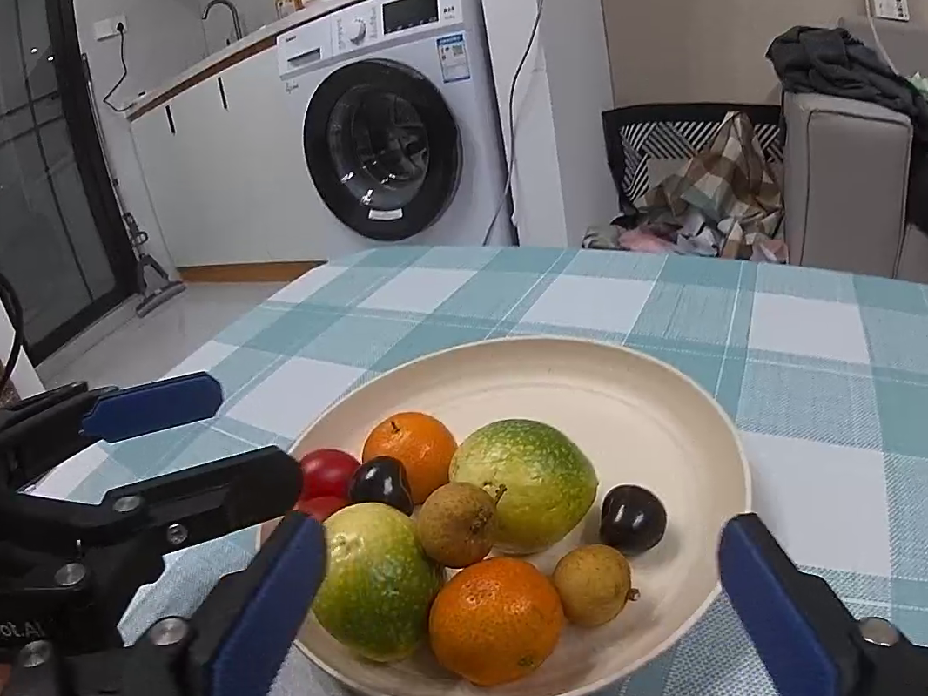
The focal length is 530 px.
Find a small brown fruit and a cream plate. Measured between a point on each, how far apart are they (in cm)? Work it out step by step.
Small brown fruit: pixel (456, 514), depth ≈ 16.7 cm
Cream plate: pixel (640, 420), depth ≈ 26.3 cm
Difference in the image plane ≈ 8.4 cm
Depth difference = 26.3 - 16.7 = 9.6 cm
Straight-line distance = sqrt(difference in the image plane^2 + depth difference^2) = sqrt(8.4^2 + 9.6^2) = 12.8 cm
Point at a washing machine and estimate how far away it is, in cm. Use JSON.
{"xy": [389, 81], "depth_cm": 119.4}
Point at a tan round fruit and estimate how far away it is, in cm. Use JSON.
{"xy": [592, 577], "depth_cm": 16.6}
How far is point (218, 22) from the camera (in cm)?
209.7
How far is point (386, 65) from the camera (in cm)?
116.2
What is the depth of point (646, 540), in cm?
19.3
